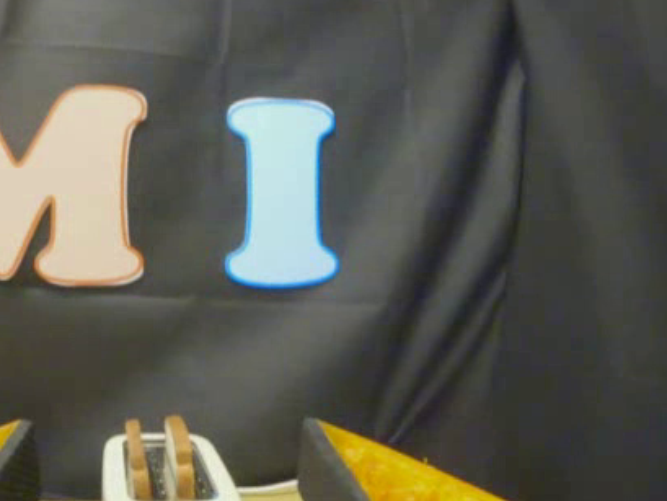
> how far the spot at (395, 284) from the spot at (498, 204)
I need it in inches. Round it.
Roughly 10 inches
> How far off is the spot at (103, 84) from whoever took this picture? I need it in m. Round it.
Roughly 0.64 metres
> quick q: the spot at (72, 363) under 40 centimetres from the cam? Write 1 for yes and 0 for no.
0
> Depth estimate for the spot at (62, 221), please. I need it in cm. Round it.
Roughly 63 centimetres
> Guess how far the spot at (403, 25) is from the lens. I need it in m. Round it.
Roughly 0.87 metres
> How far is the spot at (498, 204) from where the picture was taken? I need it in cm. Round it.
Roughly 90 centimetres
